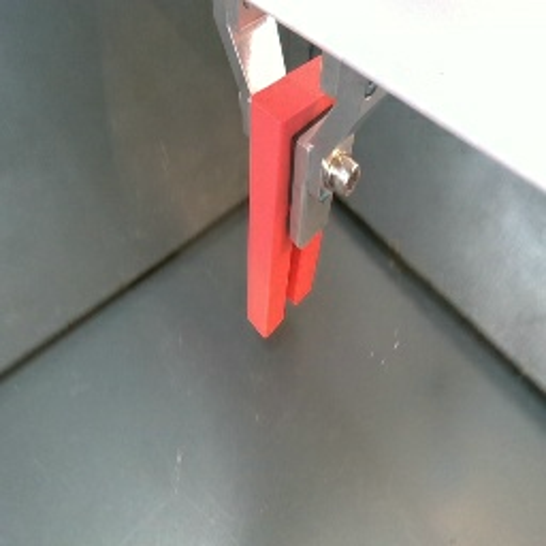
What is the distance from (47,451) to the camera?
17.2 cm

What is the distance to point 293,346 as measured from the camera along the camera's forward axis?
208 mm

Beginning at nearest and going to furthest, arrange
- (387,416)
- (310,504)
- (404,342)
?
1. (310,504)
2. (387,416)
3. (404,342)

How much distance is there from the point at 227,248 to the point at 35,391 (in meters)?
0.13

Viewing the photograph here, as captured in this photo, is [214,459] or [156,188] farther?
[156,188]

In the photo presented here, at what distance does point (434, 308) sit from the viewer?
0.750 ft

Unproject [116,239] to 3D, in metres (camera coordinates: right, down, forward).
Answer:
(-0.094, -0.017, 0.208)

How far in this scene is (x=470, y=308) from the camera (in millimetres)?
211

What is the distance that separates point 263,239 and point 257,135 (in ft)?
0.12

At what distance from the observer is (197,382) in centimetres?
19.4

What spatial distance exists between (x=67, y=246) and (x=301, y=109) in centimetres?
15.5

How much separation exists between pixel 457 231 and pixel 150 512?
0.22 metres

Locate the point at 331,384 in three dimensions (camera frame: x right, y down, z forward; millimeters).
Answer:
(39, 49, 198)

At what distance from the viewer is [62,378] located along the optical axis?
0.19m

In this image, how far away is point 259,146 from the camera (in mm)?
120

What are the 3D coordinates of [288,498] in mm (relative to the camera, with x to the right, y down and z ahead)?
(11, 85, 168)

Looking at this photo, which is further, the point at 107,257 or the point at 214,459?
the point at 107,257

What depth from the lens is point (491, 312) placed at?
0.672 feet

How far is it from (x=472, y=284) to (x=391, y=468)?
10.3cm

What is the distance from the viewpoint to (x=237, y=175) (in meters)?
0.25

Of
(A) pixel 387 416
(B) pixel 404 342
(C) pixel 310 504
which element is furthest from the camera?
(B) pixel 404 342

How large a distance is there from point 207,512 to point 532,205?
225 millimetres

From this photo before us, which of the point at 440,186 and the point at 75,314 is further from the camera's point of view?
the point at 440,186
